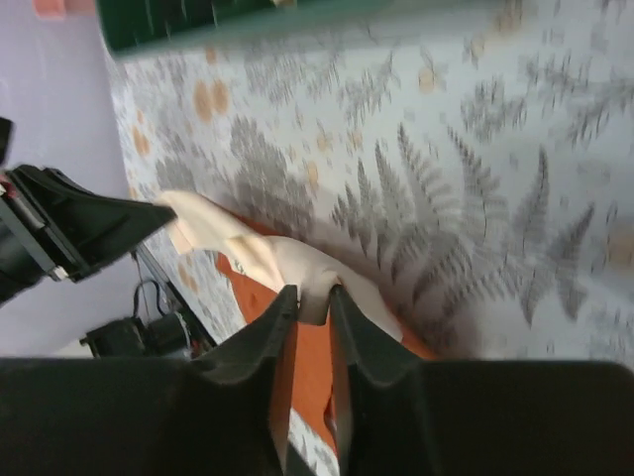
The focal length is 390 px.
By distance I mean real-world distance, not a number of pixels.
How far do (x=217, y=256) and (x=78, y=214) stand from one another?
169 mm

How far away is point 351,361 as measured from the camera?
7.7cm

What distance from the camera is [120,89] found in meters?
0.605

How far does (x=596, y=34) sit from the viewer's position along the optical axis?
0.423 feet

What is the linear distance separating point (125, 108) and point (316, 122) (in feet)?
1.609

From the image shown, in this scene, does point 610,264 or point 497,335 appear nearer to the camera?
point 610,264

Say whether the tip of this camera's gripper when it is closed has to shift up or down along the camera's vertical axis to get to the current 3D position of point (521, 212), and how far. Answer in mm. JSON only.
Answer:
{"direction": "up", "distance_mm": 32}

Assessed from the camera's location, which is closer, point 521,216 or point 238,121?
point 521,216

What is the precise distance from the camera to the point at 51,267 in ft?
0.994

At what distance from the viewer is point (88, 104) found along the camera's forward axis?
0.675 meters

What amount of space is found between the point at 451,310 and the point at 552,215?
7.5 centimetres

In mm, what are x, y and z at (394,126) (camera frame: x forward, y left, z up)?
(206, -41, 61)

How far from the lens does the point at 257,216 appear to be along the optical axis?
0.355 m

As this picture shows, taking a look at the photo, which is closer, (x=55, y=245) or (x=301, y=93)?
(x=301, y=93)

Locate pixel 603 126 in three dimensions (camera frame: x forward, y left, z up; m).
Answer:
(0.134, -0.100, 0.040)

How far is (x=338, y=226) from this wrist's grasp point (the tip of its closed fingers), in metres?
0.121

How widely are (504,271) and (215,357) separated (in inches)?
5.78

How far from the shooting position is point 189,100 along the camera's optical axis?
1.332 ft

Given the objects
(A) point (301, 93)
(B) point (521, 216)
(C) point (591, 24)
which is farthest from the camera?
(A) point (301, 93)

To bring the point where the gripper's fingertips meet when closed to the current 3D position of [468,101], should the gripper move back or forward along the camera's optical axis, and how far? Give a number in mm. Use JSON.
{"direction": "forward", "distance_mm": 21}

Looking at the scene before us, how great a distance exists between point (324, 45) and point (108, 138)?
0.634 metres

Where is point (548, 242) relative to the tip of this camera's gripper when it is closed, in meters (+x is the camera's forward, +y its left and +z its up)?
(0.010, -0.097, 0.019)

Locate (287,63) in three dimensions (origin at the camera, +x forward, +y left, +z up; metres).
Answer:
(0.261, 0.020, 0.120)

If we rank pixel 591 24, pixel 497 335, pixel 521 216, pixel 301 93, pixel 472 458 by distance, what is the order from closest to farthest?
pixel 472 458 → pixel 591 24 → pixel 521 216 → pixel 497 335 → pixel 301 93

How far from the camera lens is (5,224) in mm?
301

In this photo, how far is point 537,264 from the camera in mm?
166

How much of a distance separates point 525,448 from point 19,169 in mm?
374
